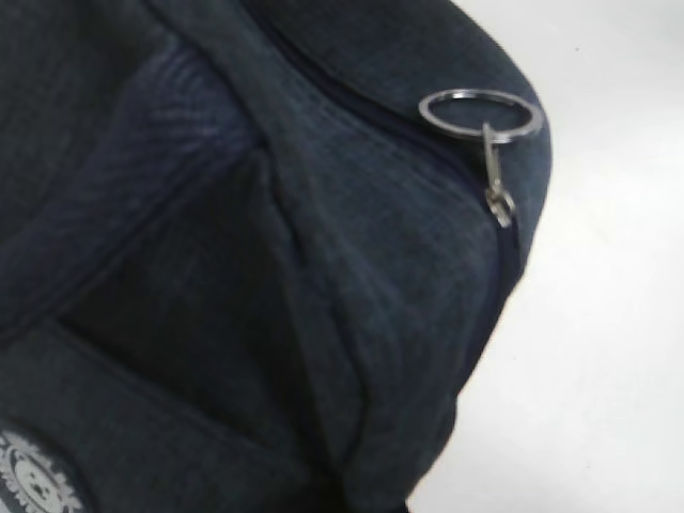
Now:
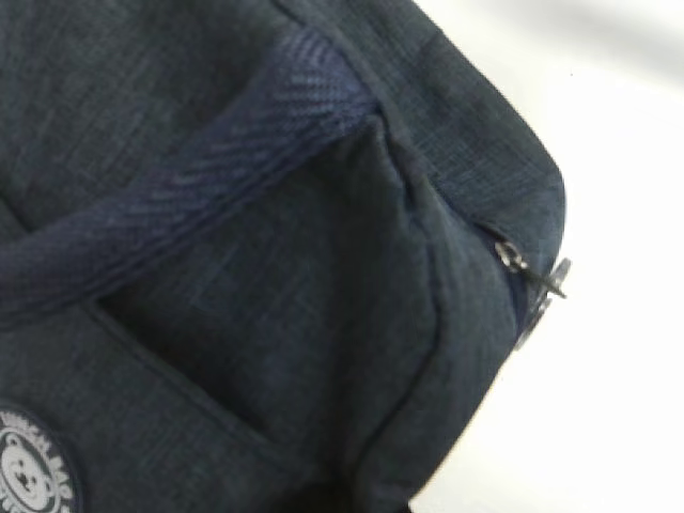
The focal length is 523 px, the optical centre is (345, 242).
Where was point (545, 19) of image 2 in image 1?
out of view
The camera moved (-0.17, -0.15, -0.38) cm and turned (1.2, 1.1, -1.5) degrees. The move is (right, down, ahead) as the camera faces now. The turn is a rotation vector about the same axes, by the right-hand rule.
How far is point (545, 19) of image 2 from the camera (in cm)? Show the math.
In image 1: out of view, so can't triangulate
Depth: about 33.0 cm
